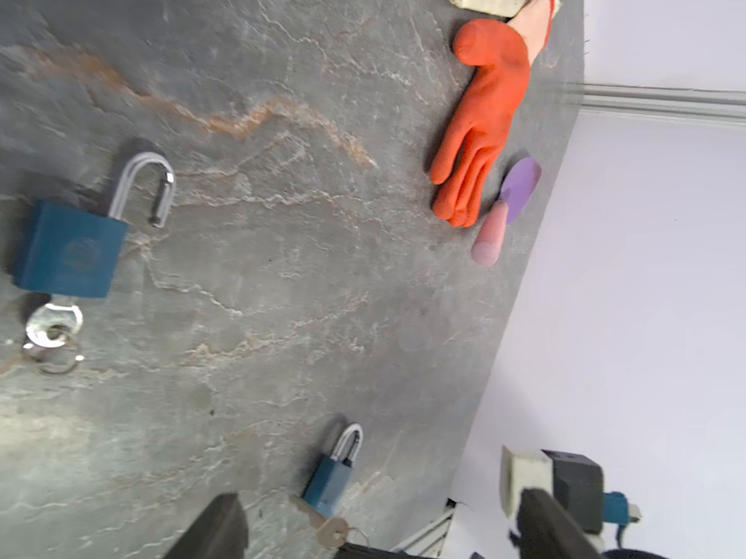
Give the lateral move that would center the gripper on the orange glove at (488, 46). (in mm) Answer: Right 90mm
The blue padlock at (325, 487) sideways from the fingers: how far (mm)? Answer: Left 30mm
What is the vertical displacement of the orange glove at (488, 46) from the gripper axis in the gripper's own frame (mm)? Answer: Up 91mm
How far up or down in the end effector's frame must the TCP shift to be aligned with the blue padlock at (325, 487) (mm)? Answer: Down 162mm
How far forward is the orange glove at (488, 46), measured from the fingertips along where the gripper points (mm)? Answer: 289mm
